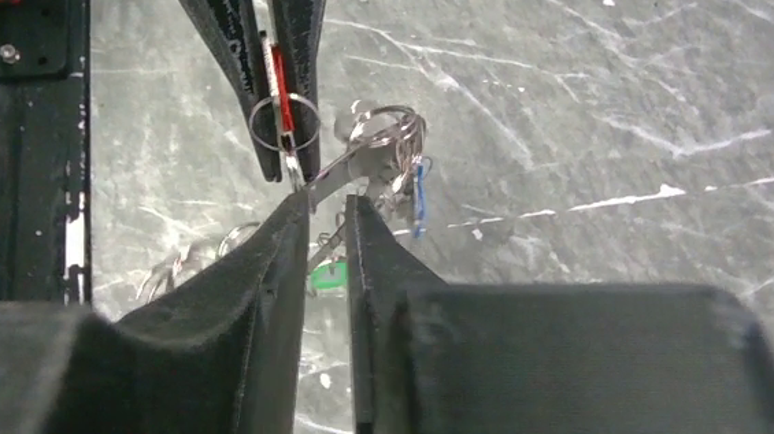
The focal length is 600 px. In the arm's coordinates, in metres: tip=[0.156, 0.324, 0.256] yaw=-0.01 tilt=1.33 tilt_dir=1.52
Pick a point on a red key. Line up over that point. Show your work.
Red key: at (282, 99)
Spot straight below the gripper: (284, 335)
Gap right in the picture ~ -0.013 m
Gap up in the picture ~ 0.024 m
Picture right, in the arm's axes = (cos(yaw), sin(yaw)) = (cos(-0.01), sin(-0.01)) = (1.000, -0.010)
Picture up, in the arm's axes = (-sin(yaw), cos(yaw)) = (0.010, 1.000)
Move = gap right * picture right + gap up * picture up = -0.013 * (1.000, -0.010) + 0.024 * (0.010, 1.000) = (-0.013, 0.024) m
Goal = tip + move = (0.156, 0.324) + (-0.013, 0.024) = (0.143, 0.348) m
Length of the move = sqrt((-0.013)**2 + 0.024**2) = 0.027 m
Lined up before moving (within 0.02 m)? 0.027 >= 0.02, so no
